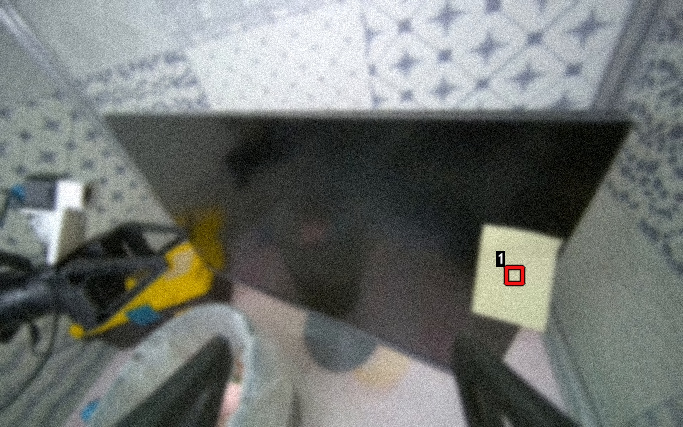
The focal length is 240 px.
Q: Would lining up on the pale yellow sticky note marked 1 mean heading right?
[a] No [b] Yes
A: b
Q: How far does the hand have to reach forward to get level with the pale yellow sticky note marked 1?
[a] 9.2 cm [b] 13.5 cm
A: a
